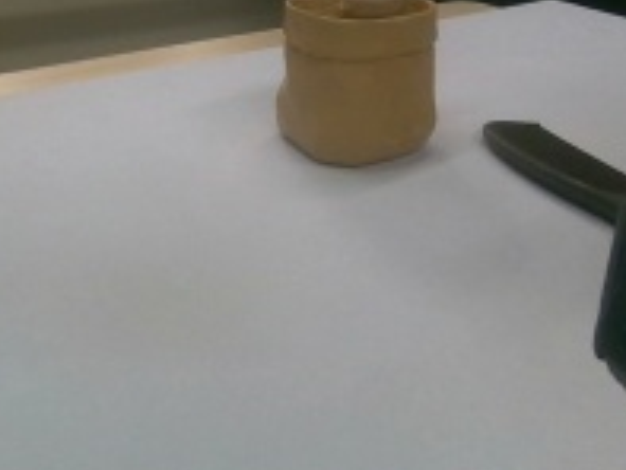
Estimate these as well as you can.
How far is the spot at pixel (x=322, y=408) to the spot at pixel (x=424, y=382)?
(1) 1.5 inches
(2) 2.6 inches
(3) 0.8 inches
1
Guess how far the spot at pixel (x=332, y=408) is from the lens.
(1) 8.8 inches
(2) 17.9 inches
1
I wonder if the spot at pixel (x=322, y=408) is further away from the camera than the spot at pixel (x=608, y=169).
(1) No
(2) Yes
1
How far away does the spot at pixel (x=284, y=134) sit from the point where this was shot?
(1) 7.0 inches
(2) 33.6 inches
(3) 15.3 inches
3
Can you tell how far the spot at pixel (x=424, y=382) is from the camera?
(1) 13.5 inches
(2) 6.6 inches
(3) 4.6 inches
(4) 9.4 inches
4
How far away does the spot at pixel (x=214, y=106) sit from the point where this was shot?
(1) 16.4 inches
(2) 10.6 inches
1
